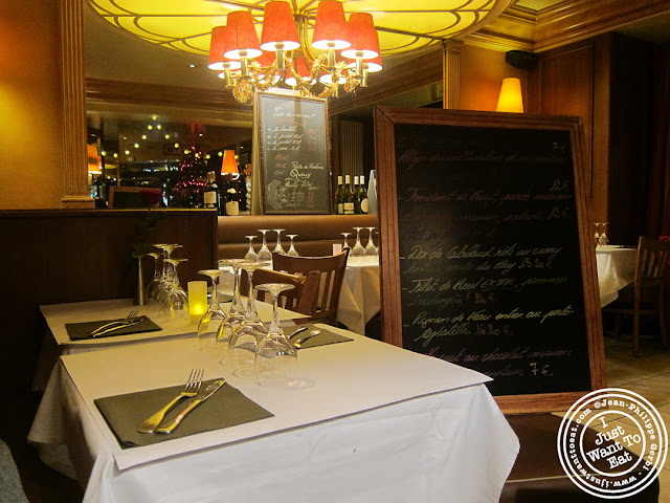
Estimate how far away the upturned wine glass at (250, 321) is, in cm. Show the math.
Edge pixels: (261, 263), (240, 376)
Physical span parallel to the image plane ≈ 25.4 cm
Apparent span = √((261 − 240)² + (376 − 263)²) = 115 px
Focal length ≈ 570 px
Distance from the camera = focal length × physical span ÷ apparent span = 570 × 25.4 ÷ 115 = 125.9 cm
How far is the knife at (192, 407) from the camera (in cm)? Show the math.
Edge pixels: (160, 434), (224, 380)
Physical span parallel to the image plane ≈ 14.2 cm
Apparent span = √((224 − 160)² + (434 − 380)²) = 84 px
Distance from the camera = focal length × physical span ÷ apparent span = 570 × 14.2 ÷ 84 = 96.4 cm
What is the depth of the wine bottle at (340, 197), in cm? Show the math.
Edge pixels: (340, 175), (339, 214)
Physical span parallel to the image plane ≈ 39.2 cm
Apparent span = √((340 − 339)² + (214 − 175)²) = 39 px
Distance from the camera = focal length × physical span ÷ apparent span = 570 × 39.2 ÷ 39 = 572.9 cm
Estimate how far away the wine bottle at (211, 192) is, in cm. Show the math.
Edge pixels: (211, 170), (211, 208)
Physical span parallel to the image plane ≈ 31.5 cm
Apparent span = 208 − 170 = 38 px
Distance from the camera = focal length × physical span ÷ apparent span = 570 × 31.5 ÷ 38 = 472.5 cm
